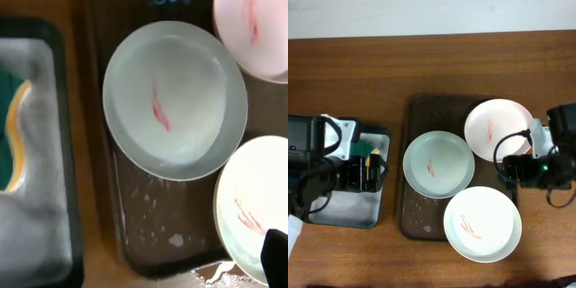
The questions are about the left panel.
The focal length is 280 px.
end effector lateral offset to the small black tray located at (68,165): Left 2.5 inches
left/right shift for the pinkish-white plate located at (278,32): Right 8.5 inches
the white plate located at (272,207) lateral offset: Right 7.7 inches
the green plate located at (174,101) horizontal side vs hand: Right
camera range to the white plate located at (272,207): 14.7 inches
